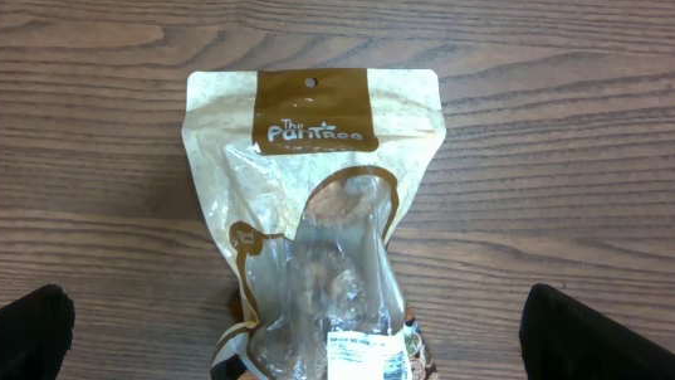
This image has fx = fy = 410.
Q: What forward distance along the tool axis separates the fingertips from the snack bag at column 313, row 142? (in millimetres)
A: Roughly 138 mm ahead of the tips.
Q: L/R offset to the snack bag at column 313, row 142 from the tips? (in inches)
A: Probably 0.6 in right.
